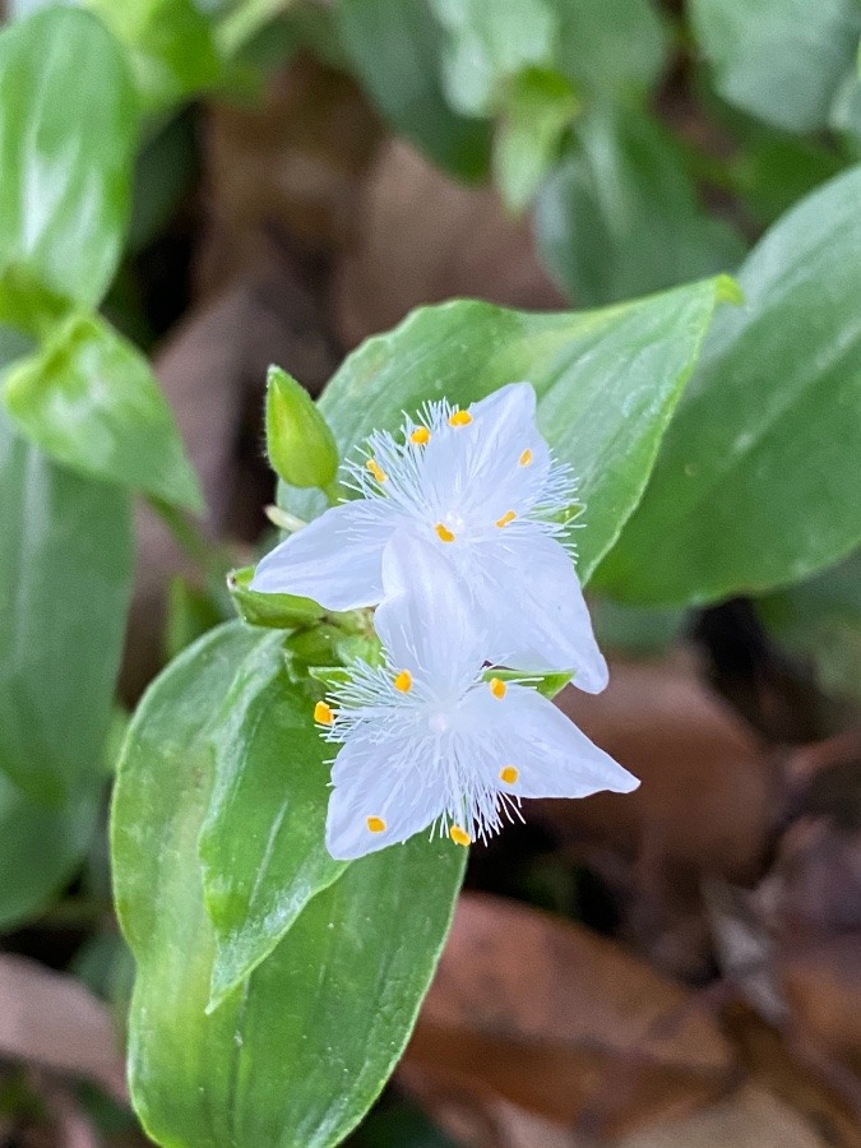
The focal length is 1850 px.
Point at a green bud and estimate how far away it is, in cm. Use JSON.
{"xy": [297, 434], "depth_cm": 8.8}
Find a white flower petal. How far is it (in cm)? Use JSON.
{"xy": [541, 748], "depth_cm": 8.3}
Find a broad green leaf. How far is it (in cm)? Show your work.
Pixel: (565, 370)
Opposite edges: (328, 385), (684, 385)
Span in the image = 684 - 328 = 356 px
True span ≈ 1.8 cm
Depth = focal length × true span / span in the image = 1850 × 1.8 / 356 = 9.4 cm
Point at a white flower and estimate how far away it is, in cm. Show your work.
Pixel: (466, 526)
Opposite edges: (343, 503), (575, 574)
Span in the image = √((575 - 343)² + (574 - 503)²) = 243 px
True span ≈ 1.1 cm
Depth = focal length × true span / span in the image = 1850 × 1.1 / 243 = 8.4 cm
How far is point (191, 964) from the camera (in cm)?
9.2
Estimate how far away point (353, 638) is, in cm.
8.9
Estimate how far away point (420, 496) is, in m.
0.09
